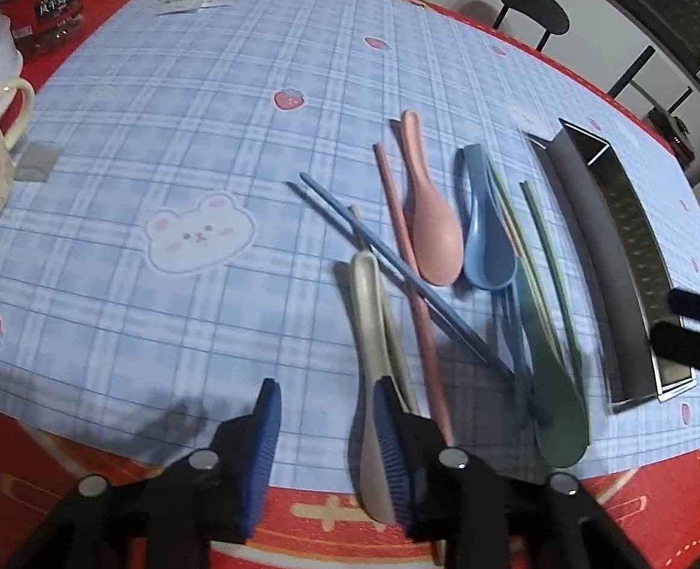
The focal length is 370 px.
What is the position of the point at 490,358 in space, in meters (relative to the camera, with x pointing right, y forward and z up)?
(0.090, 0.222, -0.046)

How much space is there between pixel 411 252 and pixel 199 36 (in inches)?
11.81

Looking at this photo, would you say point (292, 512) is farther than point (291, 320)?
No

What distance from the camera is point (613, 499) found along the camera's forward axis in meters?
0.204

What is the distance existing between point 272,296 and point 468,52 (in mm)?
422

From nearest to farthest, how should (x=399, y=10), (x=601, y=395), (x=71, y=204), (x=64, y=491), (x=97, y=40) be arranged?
(x=64, y=491), (x=71, y=204), (x=601, y=395), (x=97, y=40), (x=399, y=10)

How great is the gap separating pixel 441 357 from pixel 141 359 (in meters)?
0.169

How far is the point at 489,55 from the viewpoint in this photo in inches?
16.66

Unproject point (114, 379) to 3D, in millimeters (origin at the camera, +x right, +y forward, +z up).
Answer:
(-121, 160, -48)

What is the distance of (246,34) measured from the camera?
30.5 cm

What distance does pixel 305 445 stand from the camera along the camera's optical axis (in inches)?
6.86

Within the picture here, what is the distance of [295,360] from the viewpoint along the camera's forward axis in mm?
191

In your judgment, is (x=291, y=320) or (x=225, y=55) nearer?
(x=291, y=320)

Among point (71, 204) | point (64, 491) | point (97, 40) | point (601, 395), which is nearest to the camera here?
point (64, 491)

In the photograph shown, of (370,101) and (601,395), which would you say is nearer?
(601,395)

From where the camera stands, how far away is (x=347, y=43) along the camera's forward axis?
0.336 metres

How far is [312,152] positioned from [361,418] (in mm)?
181

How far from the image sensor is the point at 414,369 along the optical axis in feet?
0.678

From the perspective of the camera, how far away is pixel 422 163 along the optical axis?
10.49 inches

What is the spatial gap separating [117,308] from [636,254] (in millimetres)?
461

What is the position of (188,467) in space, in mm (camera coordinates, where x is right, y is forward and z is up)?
(-36, 70, -41)

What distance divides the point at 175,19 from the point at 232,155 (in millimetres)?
240

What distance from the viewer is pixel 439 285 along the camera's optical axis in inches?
9.20
